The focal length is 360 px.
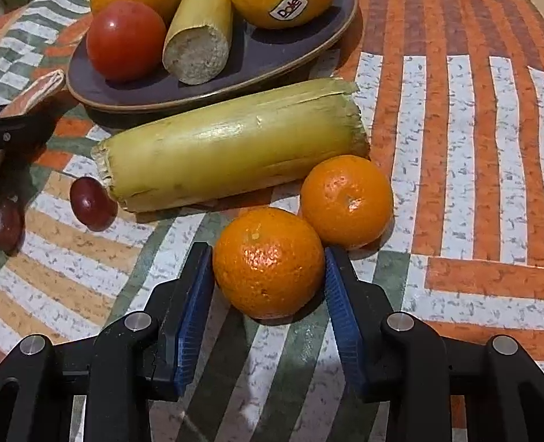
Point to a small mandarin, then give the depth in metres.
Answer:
[267,262], 0.106 metres

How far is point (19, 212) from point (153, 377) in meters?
0.150

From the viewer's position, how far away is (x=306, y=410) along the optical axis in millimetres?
106

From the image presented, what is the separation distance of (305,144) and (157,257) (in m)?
0.073

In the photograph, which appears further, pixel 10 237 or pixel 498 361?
pixel 10 237

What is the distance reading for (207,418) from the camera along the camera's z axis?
0.109 metres

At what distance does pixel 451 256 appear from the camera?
120mm

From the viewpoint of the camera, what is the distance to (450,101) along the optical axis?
0.145 meters

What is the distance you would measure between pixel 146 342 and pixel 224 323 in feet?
0.173

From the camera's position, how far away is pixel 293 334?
12.0cm

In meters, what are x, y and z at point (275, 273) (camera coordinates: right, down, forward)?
(0.001, 0.015, 0.106)

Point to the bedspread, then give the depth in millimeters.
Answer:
[507,132], 133 millimeters

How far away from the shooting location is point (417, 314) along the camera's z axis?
114 millimetres

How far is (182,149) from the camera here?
0.127 meters

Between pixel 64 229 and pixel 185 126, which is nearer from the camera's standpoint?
pixel 185 126

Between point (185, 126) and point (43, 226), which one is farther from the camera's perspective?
point (43, 226)

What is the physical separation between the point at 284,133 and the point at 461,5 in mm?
165

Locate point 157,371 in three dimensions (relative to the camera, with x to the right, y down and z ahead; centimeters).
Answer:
(-2.4, 3.3, 6.8)

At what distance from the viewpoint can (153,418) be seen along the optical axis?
109 millimetres
